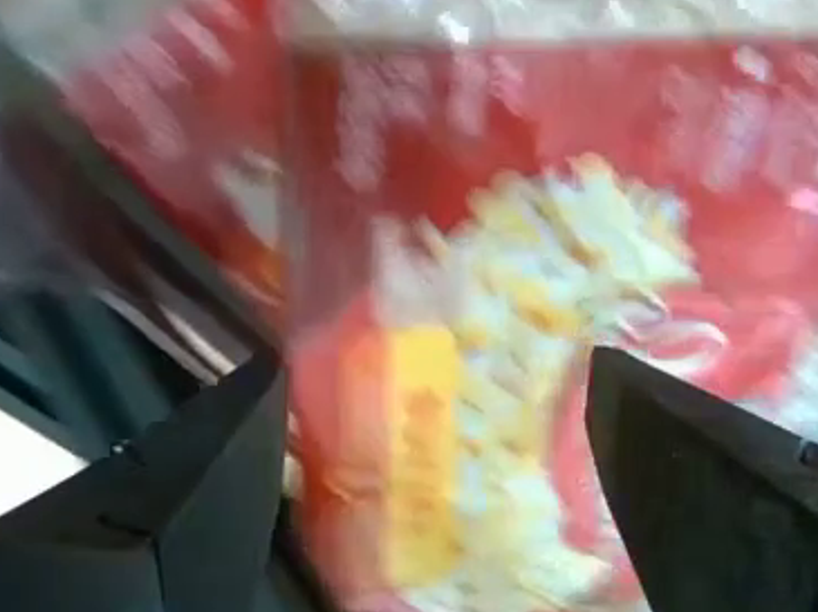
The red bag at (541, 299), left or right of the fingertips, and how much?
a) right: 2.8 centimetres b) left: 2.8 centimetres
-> a
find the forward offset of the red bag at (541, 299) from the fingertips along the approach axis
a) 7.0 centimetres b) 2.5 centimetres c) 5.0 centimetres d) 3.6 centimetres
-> c
